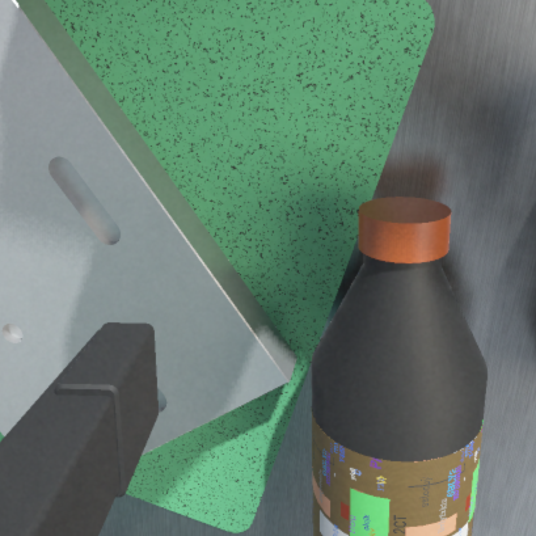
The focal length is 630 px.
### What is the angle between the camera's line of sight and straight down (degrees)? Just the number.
25

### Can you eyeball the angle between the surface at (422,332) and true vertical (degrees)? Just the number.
57

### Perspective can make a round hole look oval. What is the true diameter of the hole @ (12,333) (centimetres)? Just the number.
0.9

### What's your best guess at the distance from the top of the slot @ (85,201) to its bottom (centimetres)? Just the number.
0.4

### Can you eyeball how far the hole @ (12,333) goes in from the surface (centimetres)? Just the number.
0.4

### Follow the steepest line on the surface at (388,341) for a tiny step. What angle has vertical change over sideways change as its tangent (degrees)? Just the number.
27

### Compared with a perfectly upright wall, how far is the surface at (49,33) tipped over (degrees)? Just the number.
0

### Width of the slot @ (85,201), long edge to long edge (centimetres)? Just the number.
1.0

